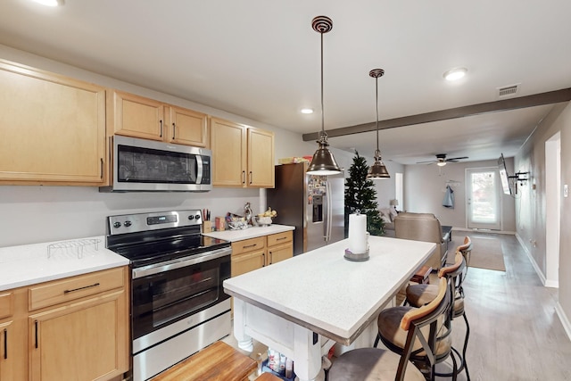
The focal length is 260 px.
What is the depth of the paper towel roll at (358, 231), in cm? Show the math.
Edge pixels: (358, 213), (358, 254)
Real span ~ 28.2 cm
Span in pixels = 254 - 213 = 41 px
Distance from the camera = focal length * real span / span in pixels = 260 * 28.2 / 41 = 178.8 cm
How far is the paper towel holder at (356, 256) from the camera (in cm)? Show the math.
Edge pixels: (343, 254), (369, 256)
Real span ~ 17.9 cm
Span in pixels = sqrt((369 - 343)**2 + (256 - 254)**2) = 26 px
Distance from the camera = focal length * real span / span in pixels = 260 * 17.9 / 26 = 179.0 cm
